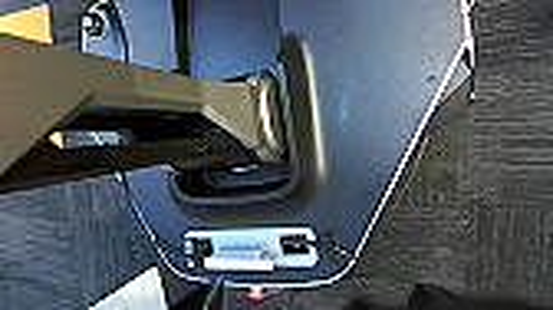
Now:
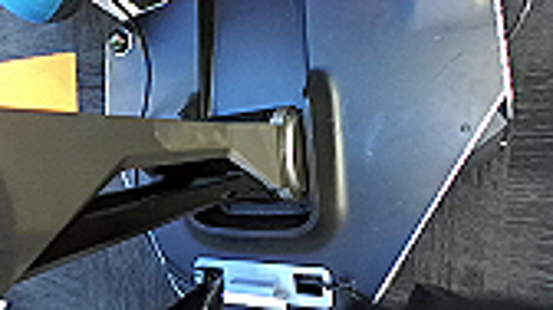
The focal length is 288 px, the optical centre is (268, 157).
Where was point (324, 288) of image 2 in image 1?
[309, 246]
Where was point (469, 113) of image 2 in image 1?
[434, 65]
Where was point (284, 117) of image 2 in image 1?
[258, 80]
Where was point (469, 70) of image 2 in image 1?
[432, 24]
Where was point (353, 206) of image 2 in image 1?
[332, 163]
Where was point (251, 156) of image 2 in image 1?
[227, 113]
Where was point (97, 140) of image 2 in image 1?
[62, 71]
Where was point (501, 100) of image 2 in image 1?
[464, 50]
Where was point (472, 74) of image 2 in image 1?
[435, 26]
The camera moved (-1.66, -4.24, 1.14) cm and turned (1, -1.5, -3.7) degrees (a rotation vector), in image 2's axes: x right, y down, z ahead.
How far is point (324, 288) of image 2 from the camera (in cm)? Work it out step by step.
Match in image 1: (309, 246)
Lens distortion: small
Without the rotation = (309, 246) rotated by (-1, 1.5, 3.7) degrees = (311, 255)
Disparity in y = 255 - 288 = -33 px
Pixels from centre = 255 - 157 = 98 px
Depth = (focal length * move down - pixels from centre * move ahead) / disparity = (288 * (-4.24) - 98 * 1.14) / (-33) = (-1221.12 - 111.72) / (-33) = -1332.84 / (-33) = 40.4 cm
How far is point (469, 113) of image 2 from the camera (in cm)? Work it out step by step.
Match in image 1: (434, 65)
Lens distortion: small
Without the rotation = (434, 65) rotated by (-1, 1.5, 3.7) degrees = (449, 80)
Disparity in y = 80 - 113 = -33 px
Pixels from centre = 80 - 157 = -77 px
Depth = (focal length * move down - pixels from centre * move ahead) / disparity = (288 * (-4.24) - (-77) * 1.14) / (-33) = (-1221.12 - (-87.78)) / (-33) = -1133.34 / (-33) = 34.3 cm
